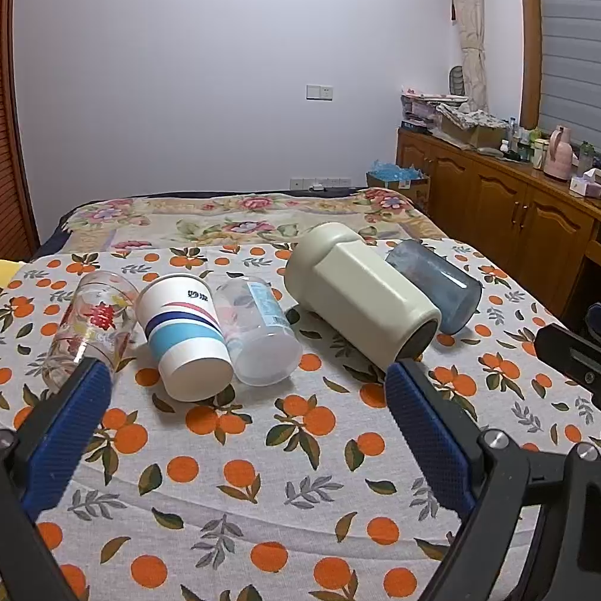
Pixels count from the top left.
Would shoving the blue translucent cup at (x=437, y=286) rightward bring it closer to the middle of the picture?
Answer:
No.
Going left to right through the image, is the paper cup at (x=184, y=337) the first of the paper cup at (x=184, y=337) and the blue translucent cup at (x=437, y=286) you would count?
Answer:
Yes.
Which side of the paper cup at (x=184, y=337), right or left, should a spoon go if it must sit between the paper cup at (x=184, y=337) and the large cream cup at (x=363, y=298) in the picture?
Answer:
Right.
